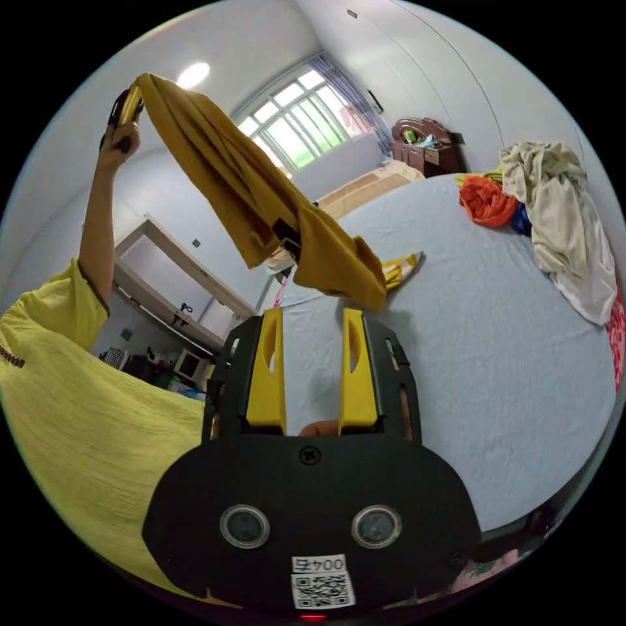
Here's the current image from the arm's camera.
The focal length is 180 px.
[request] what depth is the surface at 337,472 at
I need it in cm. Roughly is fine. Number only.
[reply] 4
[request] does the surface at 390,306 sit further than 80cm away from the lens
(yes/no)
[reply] no
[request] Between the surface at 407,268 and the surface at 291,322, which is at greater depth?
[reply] surface at 291,322
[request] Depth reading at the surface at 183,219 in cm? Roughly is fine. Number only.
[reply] 190
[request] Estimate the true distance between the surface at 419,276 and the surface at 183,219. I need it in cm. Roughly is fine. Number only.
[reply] 283
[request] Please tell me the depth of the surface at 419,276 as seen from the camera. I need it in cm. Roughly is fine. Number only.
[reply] 42
